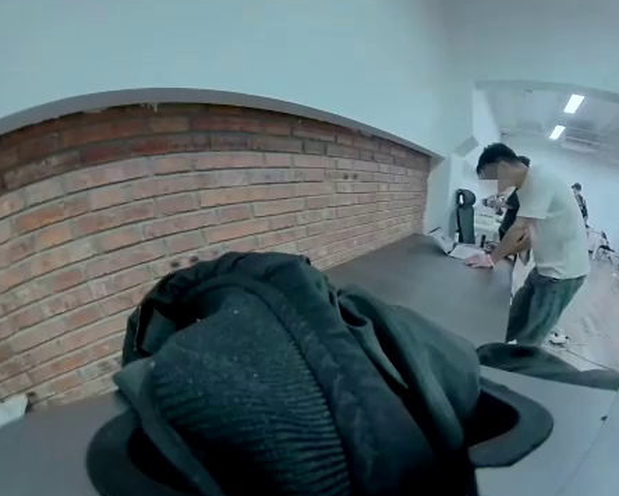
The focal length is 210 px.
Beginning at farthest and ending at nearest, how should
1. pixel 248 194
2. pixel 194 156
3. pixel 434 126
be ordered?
pixel 434 126 > pixel 248 194 > pixel 194 156

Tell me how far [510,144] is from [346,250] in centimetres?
723.2

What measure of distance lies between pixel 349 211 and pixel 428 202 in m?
1.118

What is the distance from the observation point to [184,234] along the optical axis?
0.603 m

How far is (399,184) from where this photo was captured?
1.337m

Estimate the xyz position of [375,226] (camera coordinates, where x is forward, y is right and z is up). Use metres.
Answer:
(1.248, 0.402, 0.137)

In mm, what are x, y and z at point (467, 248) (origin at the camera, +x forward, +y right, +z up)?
(1212, 1076, 17)

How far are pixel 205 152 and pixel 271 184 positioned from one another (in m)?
0.248

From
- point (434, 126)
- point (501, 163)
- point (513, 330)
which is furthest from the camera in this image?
point (434, 126)

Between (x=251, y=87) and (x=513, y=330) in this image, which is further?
(x=513, y=330)

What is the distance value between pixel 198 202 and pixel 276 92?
402 millimetres

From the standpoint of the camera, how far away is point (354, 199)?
1068mm

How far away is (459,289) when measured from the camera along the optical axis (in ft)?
2.495

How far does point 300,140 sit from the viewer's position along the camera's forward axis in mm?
792

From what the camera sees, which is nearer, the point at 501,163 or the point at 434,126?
the point at 501,163

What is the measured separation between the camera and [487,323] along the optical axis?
53.0 cm

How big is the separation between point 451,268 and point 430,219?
37.11 inches

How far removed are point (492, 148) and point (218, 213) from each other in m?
1.375

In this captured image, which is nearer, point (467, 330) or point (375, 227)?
point (467, 330)

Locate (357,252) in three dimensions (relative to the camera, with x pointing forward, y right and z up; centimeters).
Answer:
(116.8, 27.1, -2.5)

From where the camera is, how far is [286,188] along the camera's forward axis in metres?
0.804

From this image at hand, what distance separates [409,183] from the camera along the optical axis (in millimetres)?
1433

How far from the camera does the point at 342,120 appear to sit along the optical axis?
78.3cm
